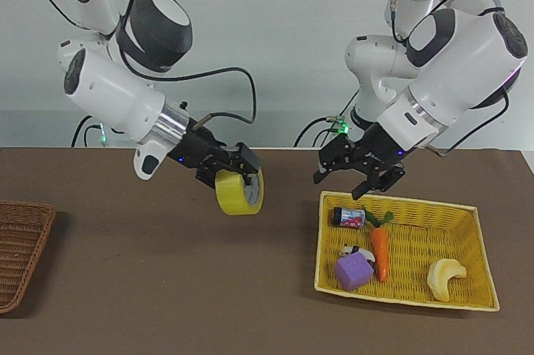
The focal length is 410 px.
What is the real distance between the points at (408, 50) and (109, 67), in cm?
43.9
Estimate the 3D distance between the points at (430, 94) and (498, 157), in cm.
85.2
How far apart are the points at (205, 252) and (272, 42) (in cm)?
103.2
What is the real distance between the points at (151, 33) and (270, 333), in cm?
63.7
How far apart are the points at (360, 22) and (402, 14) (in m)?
0.636
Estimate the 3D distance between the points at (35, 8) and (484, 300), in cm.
173.2
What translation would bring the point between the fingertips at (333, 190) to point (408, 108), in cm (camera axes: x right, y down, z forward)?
6.5, -10.2, -17.2
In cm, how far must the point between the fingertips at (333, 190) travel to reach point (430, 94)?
23.7
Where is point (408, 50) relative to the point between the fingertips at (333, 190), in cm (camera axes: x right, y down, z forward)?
8.1, -19.9, -13.6
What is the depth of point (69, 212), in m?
1.099
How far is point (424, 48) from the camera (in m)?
0.582
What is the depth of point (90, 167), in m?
1.200
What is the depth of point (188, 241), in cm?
104.7
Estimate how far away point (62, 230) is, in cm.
106.3
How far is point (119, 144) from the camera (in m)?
1.347
